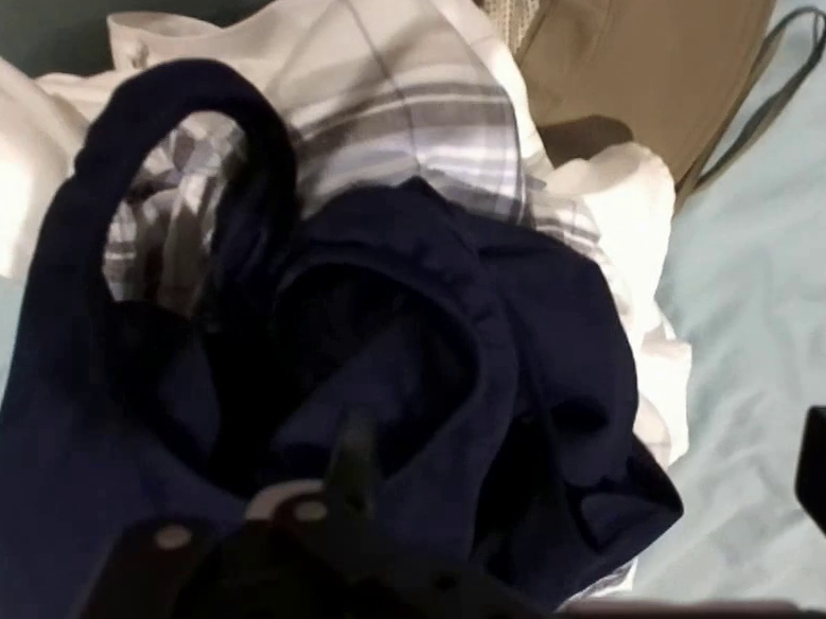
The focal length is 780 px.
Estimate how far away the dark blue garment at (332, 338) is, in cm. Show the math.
Actual size ≈ 18.3 cm
Opposite edges: (7, 384), (611, 300)
Size in the image = sqrt((611 - 7)^2 + (384 - 300)^2) = 610 px
Distance from the camera = focal length * actual size / size in the image = 780 * 18.3 / 610 = 23.4 cm
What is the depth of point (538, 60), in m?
0.377
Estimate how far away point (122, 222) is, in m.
0.247
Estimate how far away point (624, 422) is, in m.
0.279
